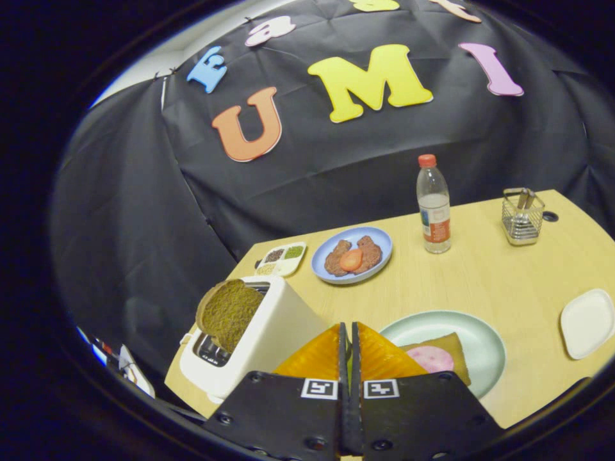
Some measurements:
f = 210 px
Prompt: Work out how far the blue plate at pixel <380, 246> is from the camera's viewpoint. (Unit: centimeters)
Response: 47.2

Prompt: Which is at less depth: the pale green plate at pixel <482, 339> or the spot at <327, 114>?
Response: pale green plate at pixel <482, 339>

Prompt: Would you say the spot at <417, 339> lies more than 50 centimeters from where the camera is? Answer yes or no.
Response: no

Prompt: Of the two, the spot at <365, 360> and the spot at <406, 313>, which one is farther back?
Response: spot at <406, 313>

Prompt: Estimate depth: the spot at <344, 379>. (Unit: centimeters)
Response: 6.9

